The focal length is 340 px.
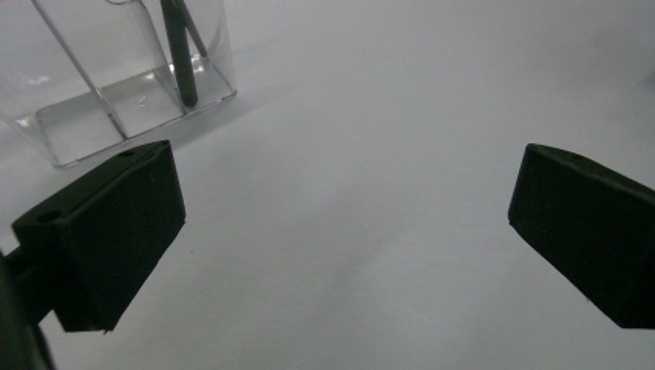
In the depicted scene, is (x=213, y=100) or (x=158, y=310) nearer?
(x=158, y=310)

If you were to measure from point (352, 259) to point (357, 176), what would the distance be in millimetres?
58

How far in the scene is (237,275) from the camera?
182 mm

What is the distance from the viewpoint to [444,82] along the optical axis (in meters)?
0.280

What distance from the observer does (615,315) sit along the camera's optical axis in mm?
65

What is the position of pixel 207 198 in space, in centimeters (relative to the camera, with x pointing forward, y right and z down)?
(20.5, -7.3, 0.8)

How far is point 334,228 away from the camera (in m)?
0.202

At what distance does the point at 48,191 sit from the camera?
0.647ft

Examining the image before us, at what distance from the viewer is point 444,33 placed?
1.039 feet

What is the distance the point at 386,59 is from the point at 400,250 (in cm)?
17.3

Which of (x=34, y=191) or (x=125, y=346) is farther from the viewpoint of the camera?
(x=34, y=191)

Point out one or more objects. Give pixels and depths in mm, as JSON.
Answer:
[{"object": "organiser", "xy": [116, 93], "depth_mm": 236}, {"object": "pen", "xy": [179, 59], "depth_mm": 198}]

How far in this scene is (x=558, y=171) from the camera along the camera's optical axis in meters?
0.075

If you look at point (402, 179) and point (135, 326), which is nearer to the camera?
point (135, 326)

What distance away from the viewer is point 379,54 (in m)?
0.292

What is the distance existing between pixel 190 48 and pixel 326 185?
0.381 feet

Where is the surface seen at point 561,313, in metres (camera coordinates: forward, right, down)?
(0.188, 0.132, 0.073)

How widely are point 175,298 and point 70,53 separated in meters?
0.131
